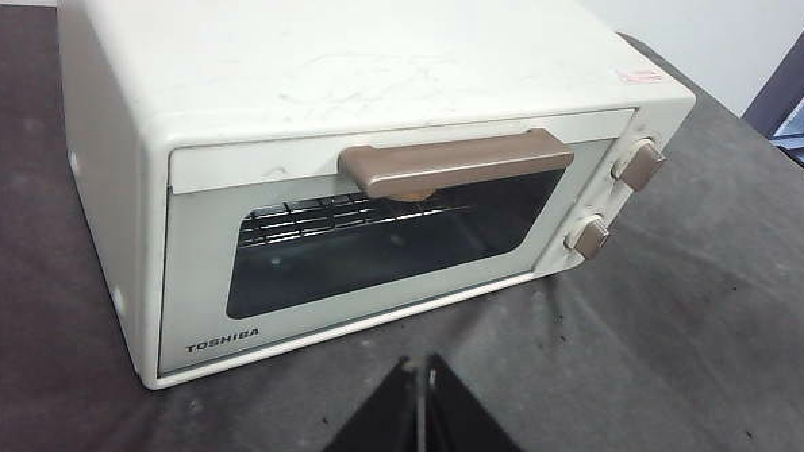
The off-center distance of the knob located at (642,162) from the gripper centerline is 0.15 meters to the right.
The approach-axis offset between the TCP and the knob located at (642,162) is 0.31 meters.
